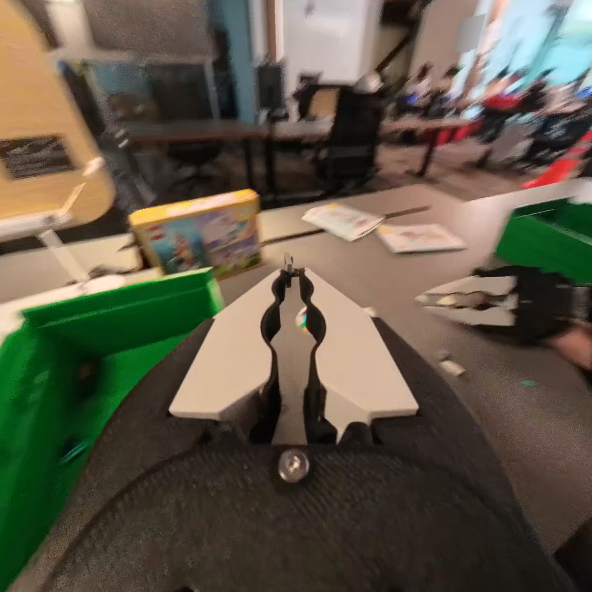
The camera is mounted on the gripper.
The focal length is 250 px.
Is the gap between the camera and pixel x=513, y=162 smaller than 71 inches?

no

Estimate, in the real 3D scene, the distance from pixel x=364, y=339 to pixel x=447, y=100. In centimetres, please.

406.4

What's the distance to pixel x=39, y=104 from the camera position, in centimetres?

28.4

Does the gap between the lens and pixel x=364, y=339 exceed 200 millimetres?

no

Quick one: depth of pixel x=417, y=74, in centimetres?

450.9

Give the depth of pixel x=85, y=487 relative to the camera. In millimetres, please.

50

